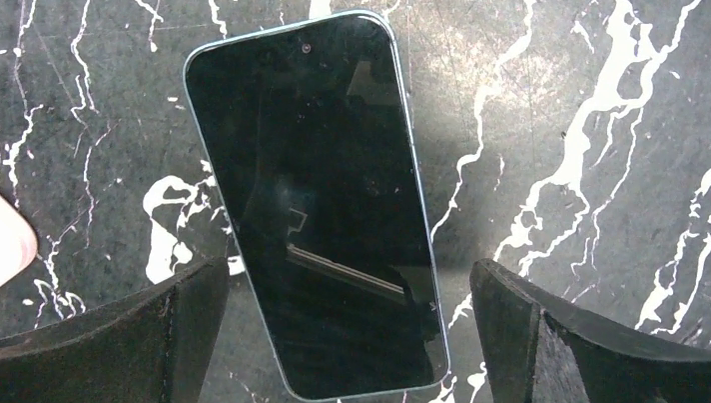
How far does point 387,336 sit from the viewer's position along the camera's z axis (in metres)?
0.18

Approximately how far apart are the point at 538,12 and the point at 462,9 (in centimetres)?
2.5

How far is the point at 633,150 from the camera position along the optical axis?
0.497 feet

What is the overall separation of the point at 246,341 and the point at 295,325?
0.94 inches

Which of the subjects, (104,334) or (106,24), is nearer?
(104,334)

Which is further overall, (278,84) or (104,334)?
(278,84)

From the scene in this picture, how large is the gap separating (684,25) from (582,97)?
0.123 ft

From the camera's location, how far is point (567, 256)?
16.5 cm

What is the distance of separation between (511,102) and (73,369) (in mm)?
142

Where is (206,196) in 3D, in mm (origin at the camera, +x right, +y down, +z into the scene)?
(-56, -2, 166)

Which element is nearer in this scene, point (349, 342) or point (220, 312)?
point (220, 312)

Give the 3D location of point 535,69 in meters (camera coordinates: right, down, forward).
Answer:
(0.061, -0.045, 0.146)

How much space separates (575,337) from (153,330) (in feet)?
0.29

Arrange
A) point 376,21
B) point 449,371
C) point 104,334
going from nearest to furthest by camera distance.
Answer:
1. point 104,334
2. point 376,21
3. point 449,371

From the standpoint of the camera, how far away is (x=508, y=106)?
0.15 m

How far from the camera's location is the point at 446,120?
0.15 metres

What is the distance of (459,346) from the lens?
0.591 feet

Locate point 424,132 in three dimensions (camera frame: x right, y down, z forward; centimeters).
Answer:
(2.5, -2.4, 15.4)

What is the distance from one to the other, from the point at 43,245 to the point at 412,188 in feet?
0.49

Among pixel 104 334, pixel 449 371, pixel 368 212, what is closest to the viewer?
pixel 104 334

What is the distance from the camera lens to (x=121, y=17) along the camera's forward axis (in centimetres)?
14.8

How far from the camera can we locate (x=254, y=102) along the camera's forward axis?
0.15 meters

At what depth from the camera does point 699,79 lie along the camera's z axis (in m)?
0.14
